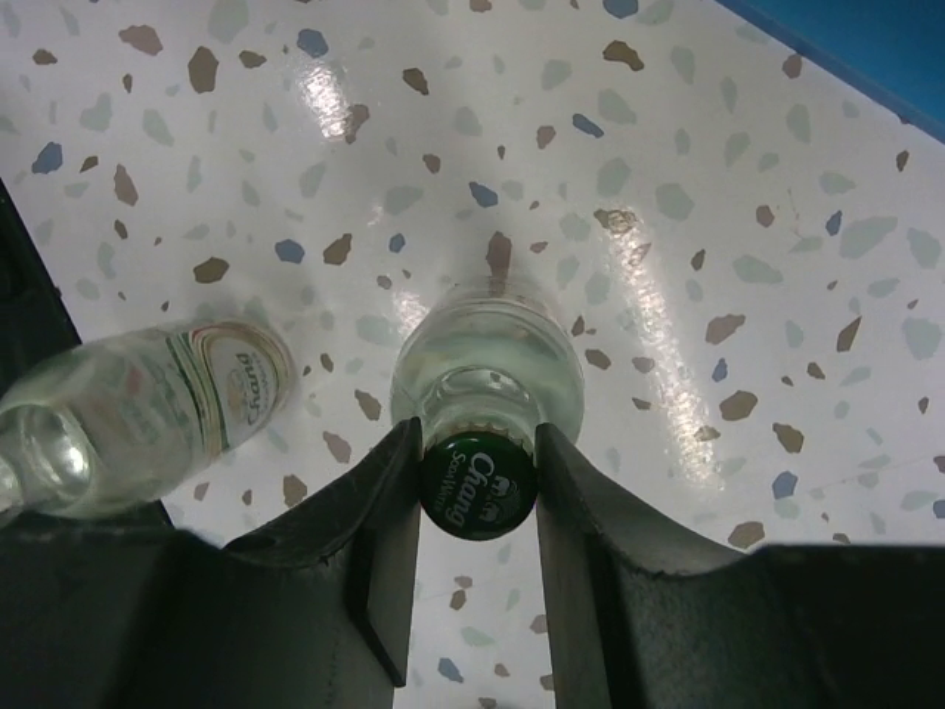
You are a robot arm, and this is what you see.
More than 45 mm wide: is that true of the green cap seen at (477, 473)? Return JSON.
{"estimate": false}
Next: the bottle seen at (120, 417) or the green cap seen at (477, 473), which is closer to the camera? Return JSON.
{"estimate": "green cap"}
